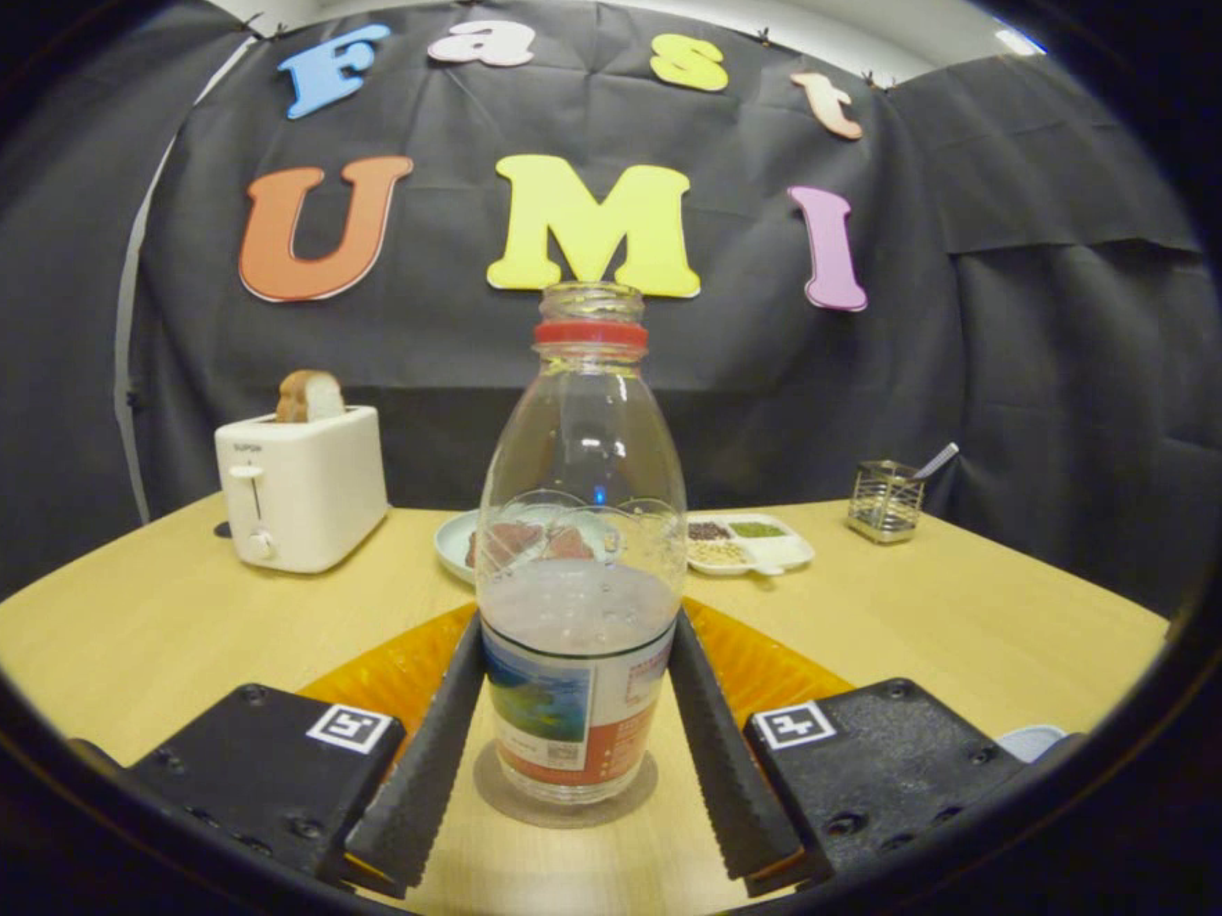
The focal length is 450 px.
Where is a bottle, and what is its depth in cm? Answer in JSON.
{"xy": [581, 533], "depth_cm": 10.3}
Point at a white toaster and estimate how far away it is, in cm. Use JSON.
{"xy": [299, 468], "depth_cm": 33.7}
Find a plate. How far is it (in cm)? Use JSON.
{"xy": [453, 533], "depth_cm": 45.4}
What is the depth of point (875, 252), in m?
0.742
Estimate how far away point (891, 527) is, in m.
0.476
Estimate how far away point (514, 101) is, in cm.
61.5
